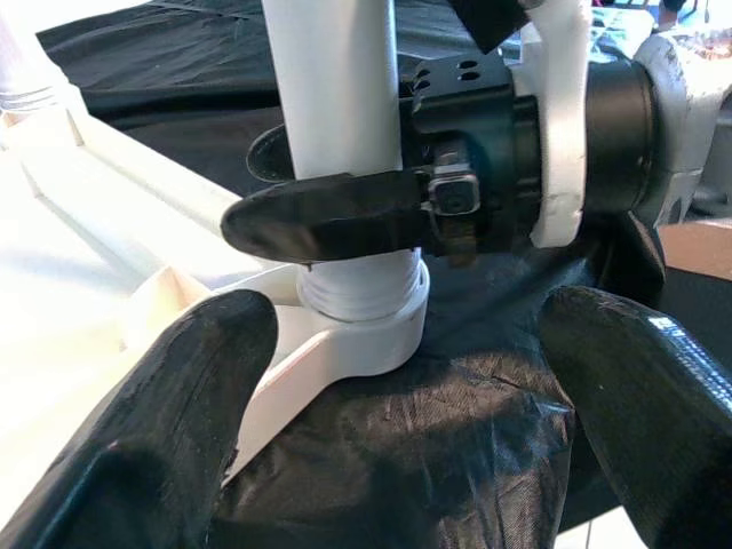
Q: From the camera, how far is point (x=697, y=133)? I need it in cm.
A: 11.6
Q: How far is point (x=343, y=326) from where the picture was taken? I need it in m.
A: 0.172
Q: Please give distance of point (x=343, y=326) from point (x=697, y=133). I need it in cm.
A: 12.1
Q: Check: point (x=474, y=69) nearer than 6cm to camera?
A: Nope.
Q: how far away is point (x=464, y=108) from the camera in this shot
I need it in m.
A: 0.120
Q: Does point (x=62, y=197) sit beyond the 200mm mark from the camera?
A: Yep.
